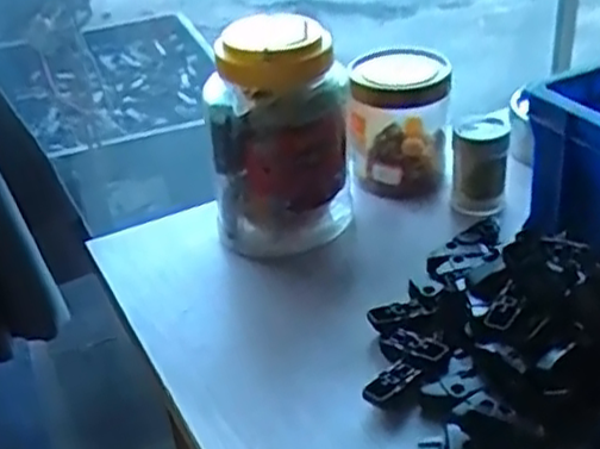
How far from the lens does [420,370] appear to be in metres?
0.506

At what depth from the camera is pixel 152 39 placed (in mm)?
1701

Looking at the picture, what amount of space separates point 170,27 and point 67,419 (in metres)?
0.844

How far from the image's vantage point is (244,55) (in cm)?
58.3

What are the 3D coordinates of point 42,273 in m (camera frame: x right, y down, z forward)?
(-0.199, 0.038, 0.618)

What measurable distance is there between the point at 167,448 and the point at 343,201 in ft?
2.569

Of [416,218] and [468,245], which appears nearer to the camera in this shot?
[468,245]

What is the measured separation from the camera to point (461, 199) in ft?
2.219

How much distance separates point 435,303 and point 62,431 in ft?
2.822

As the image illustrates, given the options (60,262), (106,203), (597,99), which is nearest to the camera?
(597,99)

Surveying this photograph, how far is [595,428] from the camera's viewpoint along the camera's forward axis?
0.439 meters

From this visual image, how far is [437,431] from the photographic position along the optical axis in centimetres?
46.3

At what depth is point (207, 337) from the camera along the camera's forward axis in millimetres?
590

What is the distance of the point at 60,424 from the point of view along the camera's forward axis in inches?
47.98

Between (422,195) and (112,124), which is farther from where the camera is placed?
(112,124)

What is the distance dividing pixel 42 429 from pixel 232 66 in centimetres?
84.6

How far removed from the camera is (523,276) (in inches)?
20.34

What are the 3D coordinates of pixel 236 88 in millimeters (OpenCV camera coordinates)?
(-47, -99, 593)

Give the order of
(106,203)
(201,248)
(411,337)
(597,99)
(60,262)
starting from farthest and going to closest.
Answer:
(106,203) > (60,262) > (201,248) > (597,99) > (411,337)

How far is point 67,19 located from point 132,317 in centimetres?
59.0

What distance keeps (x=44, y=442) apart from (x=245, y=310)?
2.533ft

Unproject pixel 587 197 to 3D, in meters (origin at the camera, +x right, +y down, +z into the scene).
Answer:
(0.200, -0.019, 0.564)

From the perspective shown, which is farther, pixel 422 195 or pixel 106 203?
pixel 106 203
